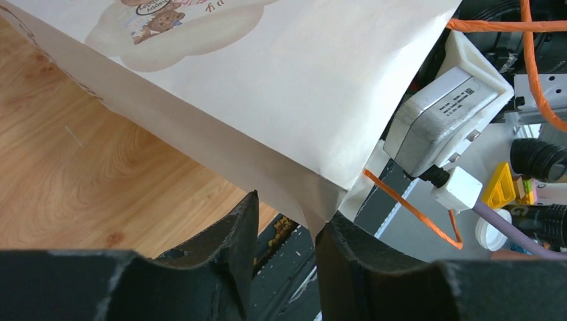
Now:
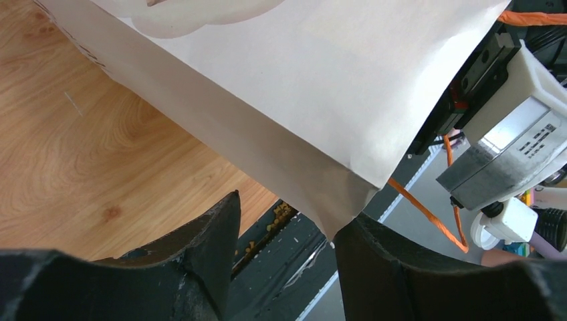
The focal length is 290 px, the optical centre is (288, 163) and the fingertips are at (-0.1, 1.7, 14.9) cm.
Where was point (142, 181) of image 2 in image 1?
[142, 205]
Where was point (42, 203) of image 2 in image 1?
[47, 233]
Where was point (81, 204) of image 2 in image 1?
[85, 232]
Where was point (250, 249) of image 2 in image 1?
[254, 265]
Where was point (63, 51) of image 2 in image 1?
[63, 87]
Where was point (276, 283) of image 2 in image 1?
[281, 298]
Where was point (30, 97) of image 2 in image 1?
[33, 132]
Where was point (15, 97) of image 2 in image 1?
[19, 134]
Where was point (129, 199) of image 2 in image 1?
[131, 224]
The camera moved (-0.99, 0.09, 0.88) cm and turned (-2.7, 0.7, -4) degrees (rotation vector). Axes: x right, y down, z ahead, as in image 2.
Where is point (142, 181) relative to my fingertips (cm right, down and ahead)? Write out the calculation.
In image 1: (142, 205)
Lens distortion: small
With the camera's turn undone = (142, 205) rotated by (2.7, -0.7, 4) degrees = (136, 181)
Shift in x = 136 - 142 = -6 px, too small to triangulate
Depth by eye ≈ 28.7 cm
Right of the camera ≈ -14.6 cm
Down from the camera ≈ 1.8 cm
From the fingertips = (right, down, depth) - fingertips = (-14.6, 1.8, 28.7) - (-0.1, 1.7, 14.9) = (-14.5, 0.1, 13.8) cm
Between the fingers? no
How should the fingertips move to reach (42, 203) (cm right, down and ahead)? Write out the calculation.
In image 1: (47, 233)
Lens distortion: small
With the camera's turn undone = (47, 233) rotated by (2.7, -0.7, 4) degrees = (39, 202)
Shift in x = 39 - 42 = -3 px, too small to triangulate
Depth by eye ≈ 24.7 cm
Right of the camera ≈ -21.3 cm
Down from the camera ≈ 3.5 cm
From the fingertips = (right, down, depth) - fingertips = (-21.3, 3.5, 24.7) - (-0.1, 1.7, 14.9) = (-21.2, 1.8, 9.8) cm
Between the fingers? no
